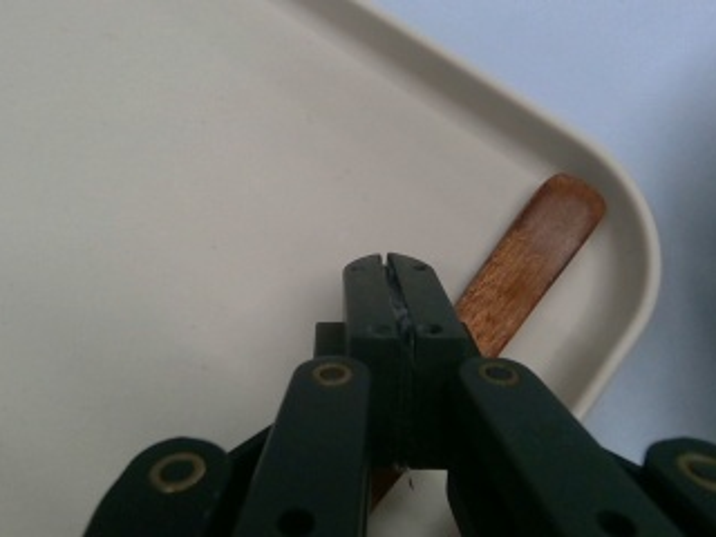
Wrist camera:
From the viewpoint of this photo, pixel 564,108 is 14.0cm away.
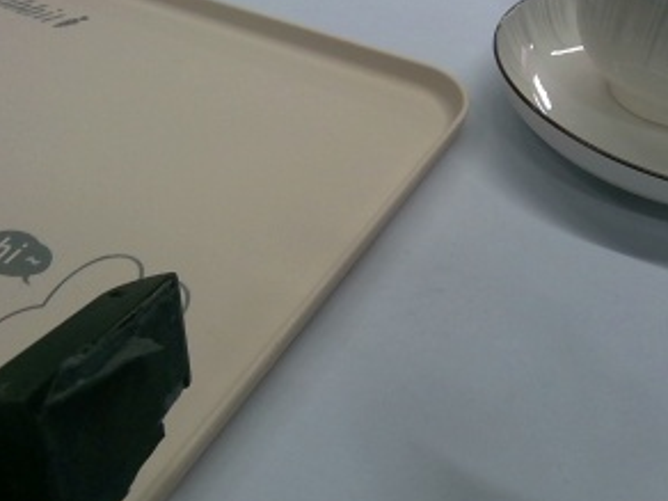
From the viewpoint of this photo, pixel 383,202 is 20.6cm away.
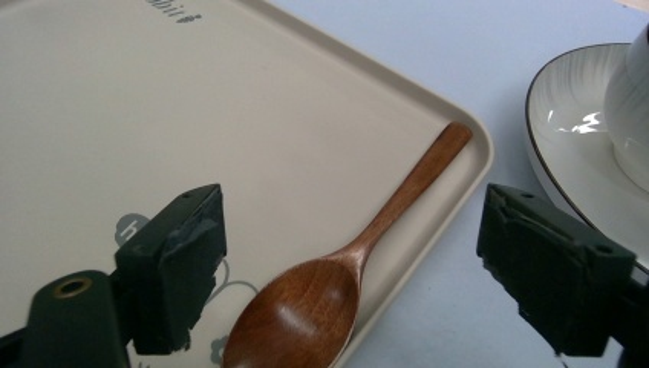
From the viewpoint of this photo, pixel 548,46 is 26.7cm away.
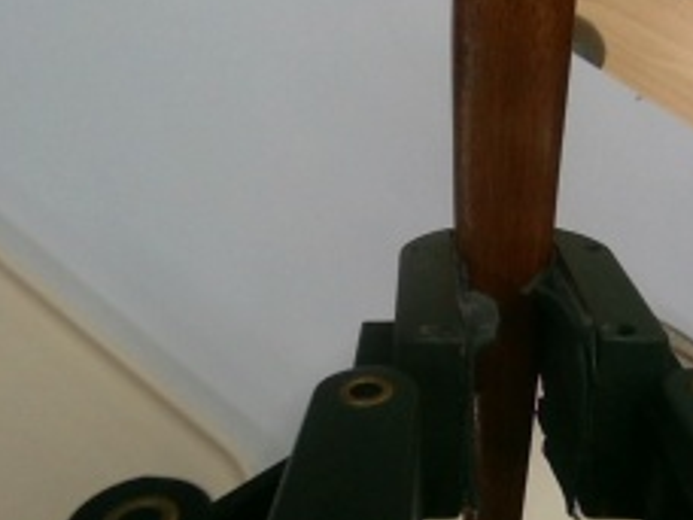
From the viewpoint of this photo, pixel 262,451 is 25.7cm away.
